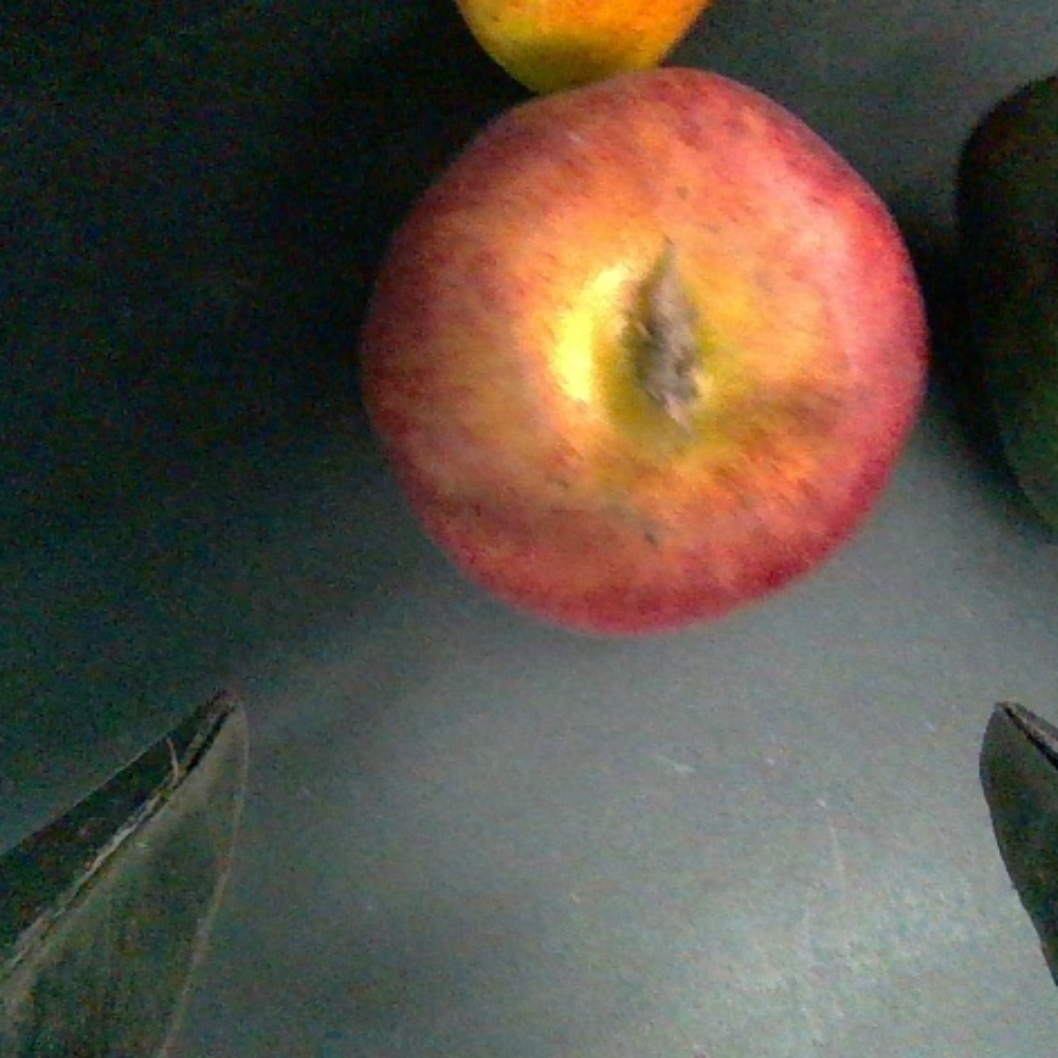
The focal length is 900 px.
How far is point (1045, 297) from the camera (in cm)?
13.0
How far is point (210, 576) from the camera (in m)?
0.16
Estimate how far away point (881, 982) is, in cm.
17.4
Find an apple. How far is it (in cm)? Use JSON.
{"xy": [645, 333], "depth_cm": 9.6}
